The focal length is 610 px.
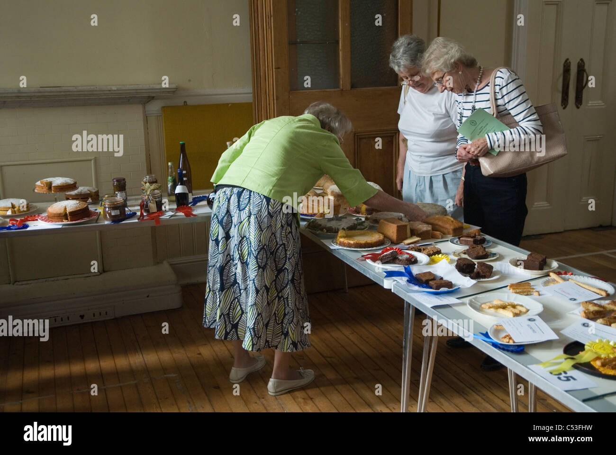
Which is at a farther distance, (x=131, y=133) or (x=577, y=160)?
(x=577, y=160)

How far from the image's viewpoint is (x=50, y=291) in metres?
3.89

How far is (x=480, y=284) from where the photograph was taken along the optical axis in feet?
7.14

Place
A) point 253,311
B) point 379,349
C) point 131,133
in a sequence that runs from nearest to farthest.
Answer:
point 253,311 < point 379,349 < point 131,133

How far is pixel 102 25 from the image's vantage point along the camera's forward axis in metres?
3.88

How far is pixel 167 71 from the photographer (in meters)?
4.08

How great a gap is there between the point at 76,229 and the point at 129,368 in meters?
0.79

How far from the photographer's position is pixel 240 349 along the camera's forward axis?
309 cm

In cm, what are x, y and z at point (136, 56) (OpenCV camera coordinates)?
(-112, -112, 399)

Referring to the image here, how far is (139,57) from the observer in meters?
4.00

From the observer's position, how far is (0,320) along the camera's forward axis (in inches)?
147

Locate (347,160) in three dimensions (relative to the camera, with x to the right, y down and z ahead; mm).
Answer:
(170, -289, 2645)

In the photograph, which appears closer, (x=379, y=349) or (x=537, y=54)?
(x=379, y=349)

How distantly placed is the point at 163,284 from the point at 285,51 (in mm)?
1702

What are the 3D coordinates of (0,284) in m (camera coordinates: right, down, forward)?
(-2.02, 0.37, 4.00)

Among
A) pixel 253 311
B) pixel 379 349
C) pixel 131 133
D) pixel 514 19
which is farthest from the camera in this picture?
pixel 514 19

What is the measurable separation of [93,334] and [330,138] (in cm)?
202

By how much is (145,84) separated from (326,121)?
5.97ft

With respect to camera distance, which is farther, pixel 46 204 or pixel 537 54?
pixel 537 54

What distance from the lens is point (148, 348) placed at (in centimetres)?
350

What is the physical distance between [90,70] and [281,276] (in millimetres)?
2110

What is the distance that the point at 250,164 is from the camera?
2.65 m

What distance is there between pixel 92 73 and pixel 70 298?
4.74ft
